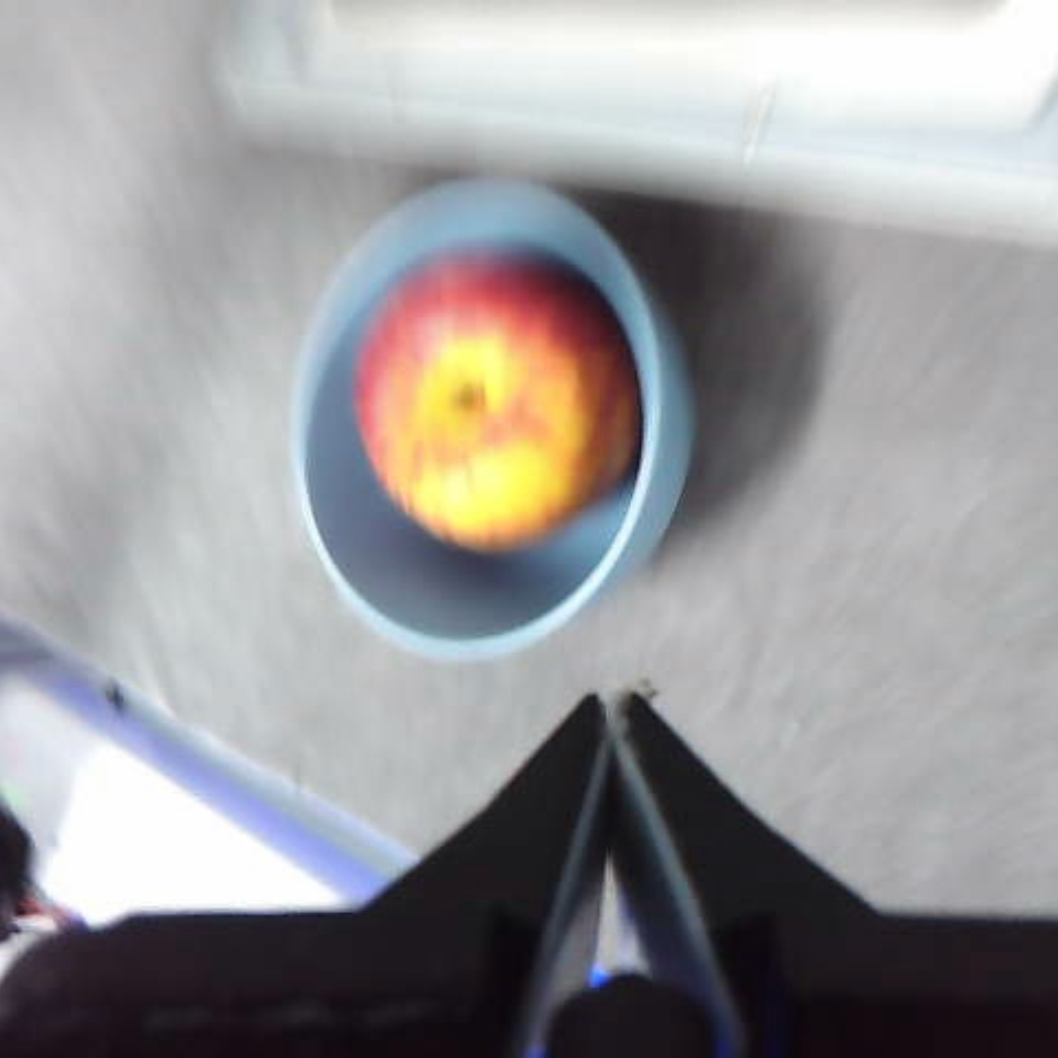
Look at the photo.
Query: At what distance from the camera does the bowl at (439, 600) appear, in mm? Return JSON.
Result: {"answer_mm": 288}
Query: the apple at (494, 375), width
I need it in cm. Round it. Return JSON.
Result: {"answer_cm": 8}
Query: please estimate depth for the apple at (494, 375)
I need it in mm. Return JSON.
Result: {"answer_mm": 250}
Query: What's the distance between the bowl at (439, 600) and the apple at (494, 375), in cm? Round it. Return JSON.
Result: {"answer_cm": 7}
